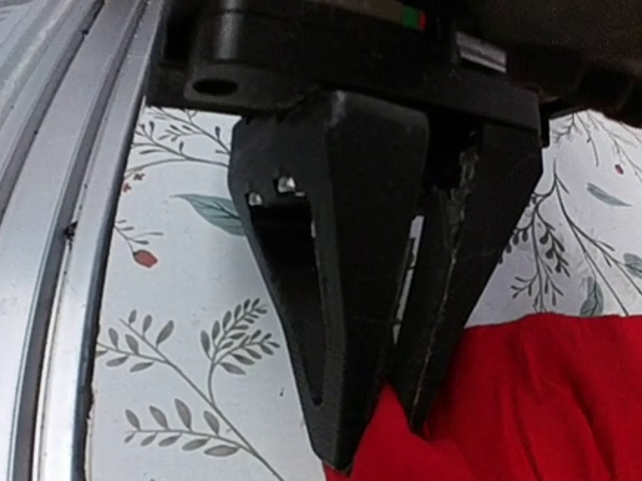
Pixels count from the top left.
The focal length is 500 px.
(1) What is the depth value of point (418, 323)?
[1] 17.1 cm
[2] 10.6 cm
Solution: [2]
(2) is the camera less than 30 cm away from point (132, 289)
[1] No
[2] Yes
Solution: [2]
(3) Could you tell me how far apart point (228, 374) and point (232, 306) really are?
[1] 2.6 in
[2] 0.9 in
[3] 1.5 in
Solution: [2]
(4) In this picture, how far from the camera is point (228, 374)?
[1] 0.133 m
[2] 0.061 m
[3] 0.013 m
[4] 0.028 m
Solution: [1]
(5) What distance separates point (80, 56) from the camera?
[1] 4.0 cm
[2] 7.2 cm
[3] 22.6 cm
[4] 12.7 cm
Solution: [3]
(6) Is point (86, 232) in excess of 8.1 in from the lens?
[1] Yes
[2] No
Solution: [2]
